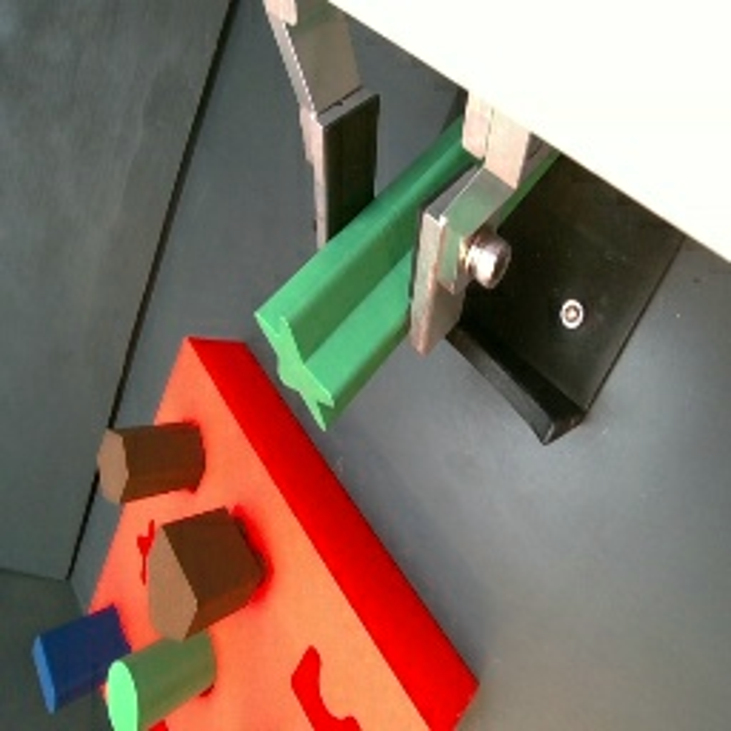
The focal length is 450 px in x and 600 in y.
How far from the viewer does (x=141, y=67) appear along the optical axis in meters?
0.341

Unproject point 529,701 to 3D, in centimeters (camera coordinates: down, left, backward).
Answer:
(12.2, -8.5, -21.7)

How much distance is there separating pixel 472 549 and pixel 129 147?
342 millimetres

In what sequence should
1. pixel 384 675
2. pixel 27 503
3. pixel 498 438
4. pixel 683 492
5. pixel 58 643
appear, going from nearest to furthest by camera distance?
pixel 683 492 < pixel 384 675 < pixel 498 438 < pixel 58 643 < pixel 27 503

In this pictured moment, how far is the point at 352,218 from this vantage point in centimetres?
15.3

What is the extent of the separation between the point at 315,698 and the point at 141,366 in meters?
0.281

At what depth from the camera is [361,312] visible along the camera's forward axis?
0.471 feet

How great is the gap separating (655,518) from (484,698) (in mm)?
109

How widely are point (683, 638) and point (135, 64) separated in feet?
1.410

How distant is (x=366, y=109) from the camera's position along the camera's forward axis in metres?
0.144

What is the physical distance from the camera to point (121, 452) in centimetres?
24.3

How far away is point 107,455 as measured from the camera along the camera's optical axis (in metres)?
0.252

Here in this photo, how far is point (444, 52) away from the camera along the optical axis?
0.253 ft

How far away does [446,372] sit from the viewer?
0.799 feet

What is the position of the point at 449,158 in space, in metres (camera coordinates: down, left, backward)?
(-0.059, -0.035, -0.167)

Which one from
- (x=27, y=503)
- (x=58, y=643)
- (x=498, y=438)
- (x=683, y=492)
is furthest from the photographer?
(x=27, y=503)

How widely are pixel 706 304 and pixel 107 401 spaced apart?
0.454m

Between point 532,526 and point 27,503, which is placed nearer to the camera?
point 532,526

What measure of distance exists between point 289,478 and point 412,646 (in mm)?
94

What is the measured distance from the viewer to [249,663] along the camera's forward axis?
25.6cm

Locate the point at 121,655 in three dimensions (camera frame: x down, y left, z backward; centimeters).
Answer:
(15.6, 17.1, -32.1)

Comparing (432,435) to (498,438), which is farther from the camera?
(432,435)

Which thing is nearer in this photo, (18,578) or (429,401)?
(429,401)
